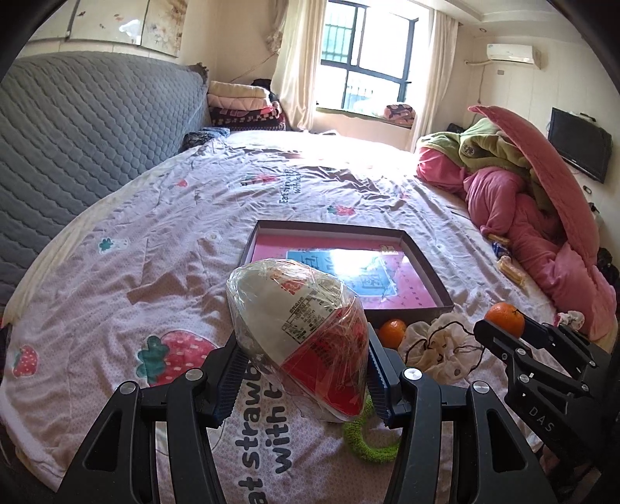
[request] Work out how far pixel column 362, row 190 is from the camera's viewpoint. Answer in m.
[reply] 0.725 meters
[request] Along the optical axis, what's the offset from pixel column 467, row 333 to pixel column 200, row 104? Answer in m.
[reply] 0.986 meters
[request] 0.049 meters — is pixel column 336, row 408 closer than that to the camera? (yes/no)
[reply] no
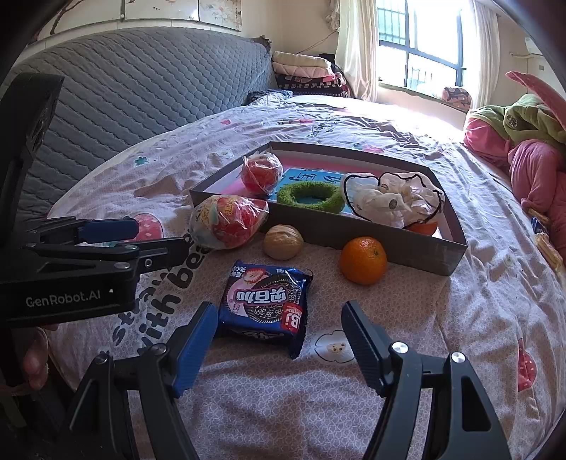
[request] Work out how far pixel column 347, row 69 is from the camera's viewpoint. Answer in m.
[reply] 1.759 meters
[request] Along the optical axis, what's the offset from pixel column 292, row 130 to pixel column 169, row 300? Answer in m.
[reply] -0.351 meters
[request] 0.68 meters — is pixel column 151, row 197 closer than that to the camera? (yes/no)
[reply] yes
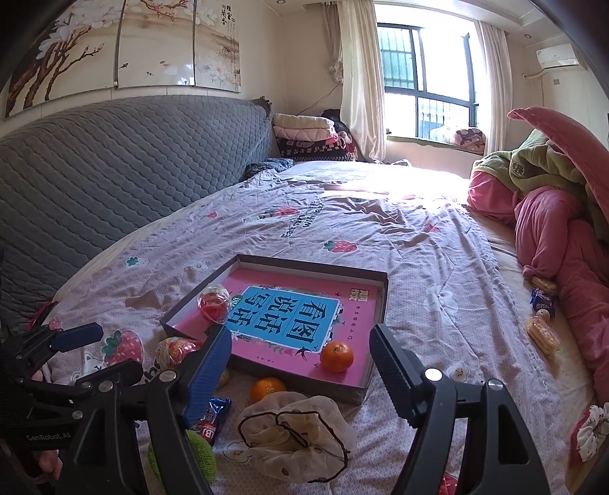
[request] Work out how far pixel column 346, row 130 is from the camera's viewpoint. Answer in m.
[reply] 2.129 meters
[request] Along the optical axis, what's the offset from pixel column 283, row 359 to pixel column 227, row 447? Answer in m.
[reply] -0.095 meters
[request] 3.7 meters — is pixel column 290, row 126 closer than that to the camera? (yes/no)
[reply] yes
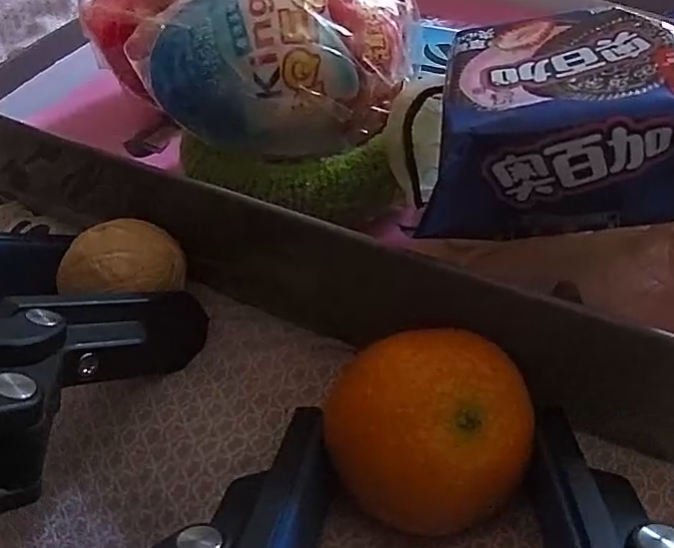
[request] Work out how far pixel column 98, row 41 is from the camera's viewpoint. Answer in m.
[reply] 0.188 meters
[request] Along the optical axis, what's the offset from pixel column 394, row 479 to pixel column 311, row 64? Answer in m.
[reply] 0.042 meters
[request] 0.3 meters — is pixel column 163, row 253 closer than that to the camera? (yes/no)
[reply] yes
